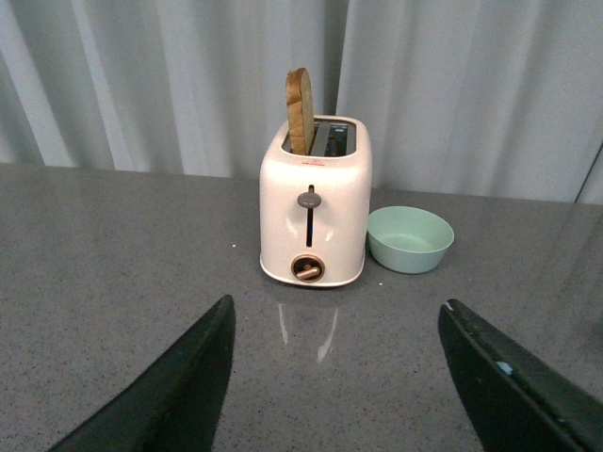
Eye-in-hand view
[INFO] camera depth of the point at x=586, y=28 (cm): 55.0
[INFO] camera depth of the point at x=180, y=395 (cm): 6.7
[INFO] camera depth of the point at x=112, y=274 (cm): 49.2
[INFO] camera depth of the point at x=226, y=338 (cm): 9.1
